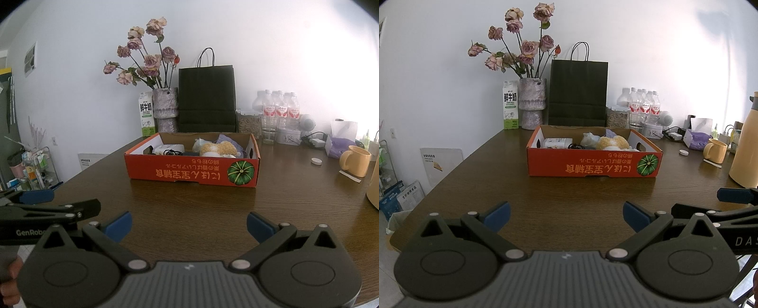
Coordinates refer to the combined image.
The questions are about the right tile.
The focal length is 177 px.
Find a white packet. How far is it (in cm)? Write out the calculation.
Pixel: (557, 143)
Edges: (544, 143), (572, 143)
Apparent size = 572 - 544 = 28 px
Actual size ≈ 8.0 cm
Distance = focal length × actual size / apparent size = 177 × 8.0 / 28 = 50.6 cm
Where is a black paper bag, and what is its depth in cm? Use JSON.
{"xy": [577, 92], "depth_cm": 73.8}
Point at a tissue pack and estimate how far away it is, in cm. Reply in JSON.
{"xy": [696, 139], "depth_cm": 65.2}
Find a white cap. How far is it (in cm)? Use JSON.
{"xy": [683, 152], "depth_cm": 58.8}
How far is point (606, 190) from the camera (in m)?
0.369
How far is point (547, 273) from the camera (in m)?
0.048
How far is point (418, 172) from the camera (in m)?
1.068
